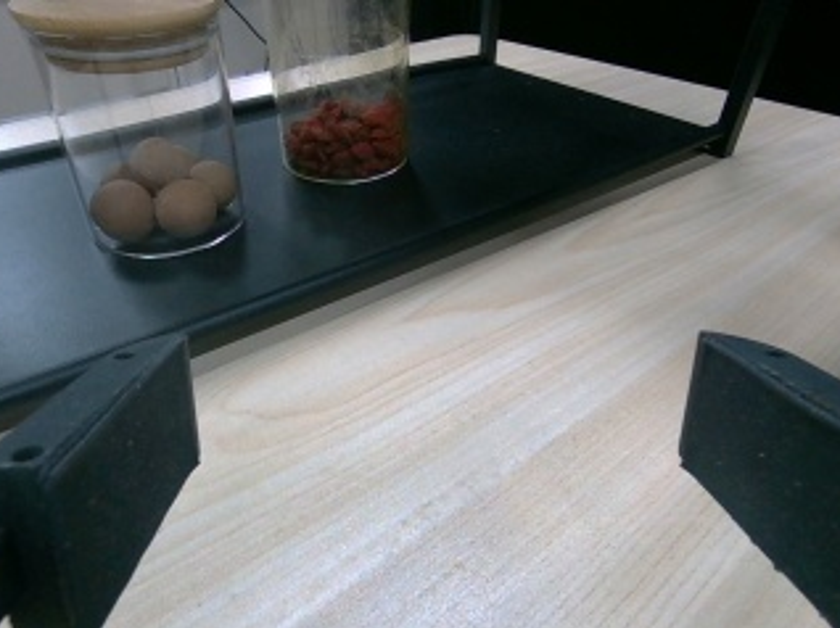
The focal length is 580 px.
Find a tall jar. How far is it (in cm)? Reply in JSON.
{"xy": [130, 51], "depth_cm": 18.0}
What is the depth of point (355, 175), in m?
0.276
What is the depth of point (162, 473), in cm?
8.1
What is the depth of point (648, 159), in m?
0.288
